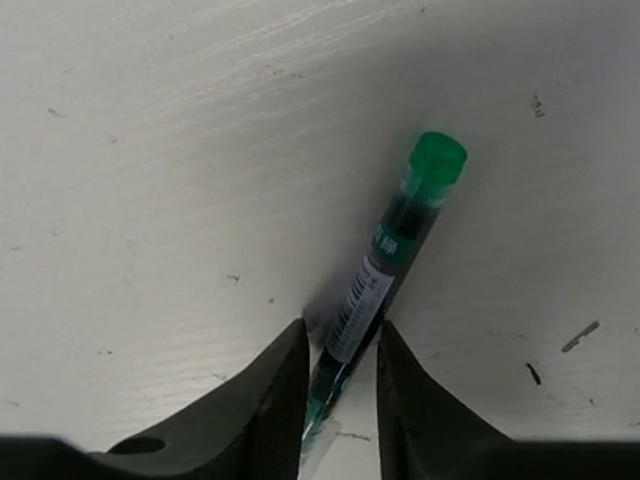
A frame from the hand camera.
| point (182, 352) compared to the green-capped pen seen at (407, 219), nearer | green-capped pen seen at (407, 219) |
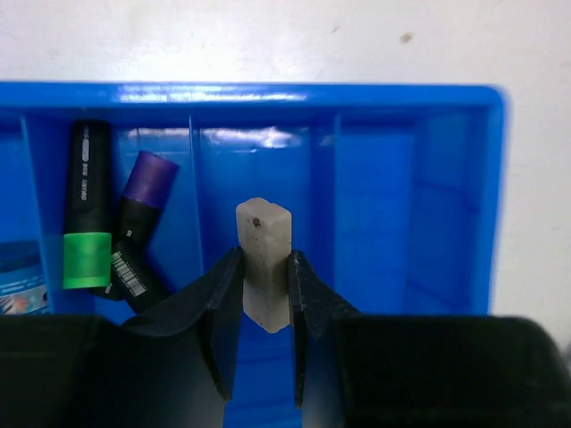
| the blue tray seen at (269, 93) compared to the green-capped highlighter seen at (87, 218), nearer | blue tray |
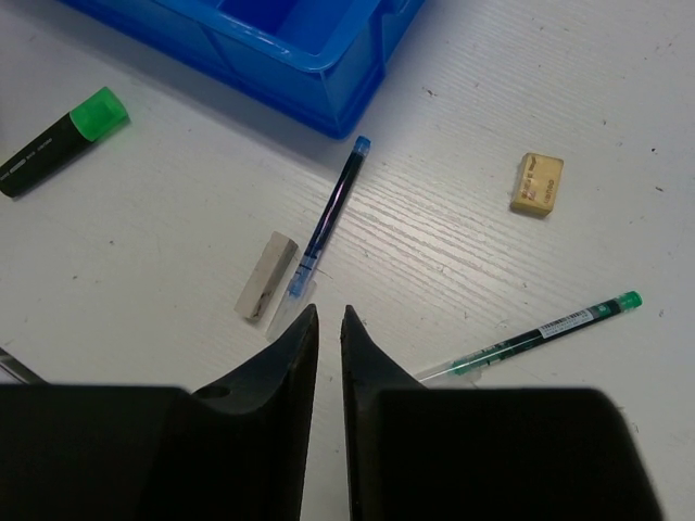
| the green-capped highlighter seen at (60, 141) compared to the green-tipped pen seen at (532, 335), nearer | green-tipped pen |
